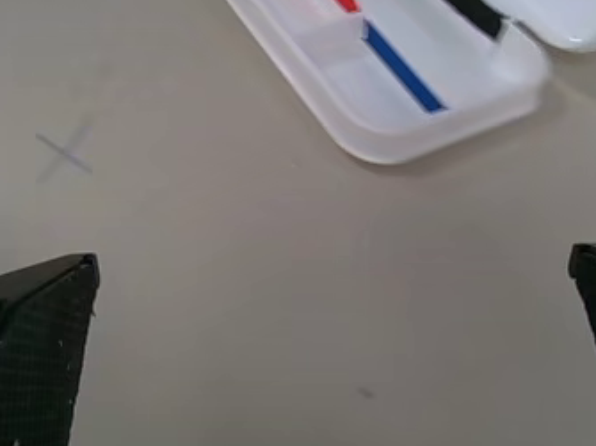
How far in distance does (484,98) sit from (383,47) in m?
0.049

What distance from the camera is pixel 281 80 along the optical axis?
0.269 m

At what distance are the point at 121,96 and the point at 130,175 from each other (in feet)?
0.132

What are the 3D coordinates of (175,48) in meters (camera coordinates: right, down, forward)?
(-0.049, -0.070, 0.279)

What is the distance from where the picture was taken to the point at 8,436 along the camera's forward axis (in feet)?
0.228

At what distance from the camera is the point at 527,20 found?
0.882ft

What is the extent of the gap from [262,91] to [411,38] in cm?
6.4

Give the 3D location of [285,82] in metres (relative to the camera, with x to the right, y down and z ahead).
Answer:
(-0.005, -0.054, 0.269)

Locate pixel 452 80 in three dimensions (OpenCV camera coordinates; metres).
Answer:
(0.058, -0.053, 0.263)

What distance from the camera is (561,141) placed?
0.825 feet

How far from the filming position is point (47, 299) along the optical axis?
0.083 metres

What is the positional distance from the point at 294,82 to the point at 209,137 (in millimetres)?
41

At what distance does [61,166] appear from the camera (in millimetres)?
241

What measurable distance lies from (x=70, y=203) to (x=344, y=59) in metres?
0.115

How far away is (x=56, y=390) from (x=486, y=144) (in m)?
0.196

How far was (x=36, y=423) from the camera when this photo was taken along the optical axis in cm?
7.7

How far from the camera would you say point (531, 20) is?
10.57 inches

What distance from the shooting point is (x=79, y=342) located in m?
0.095
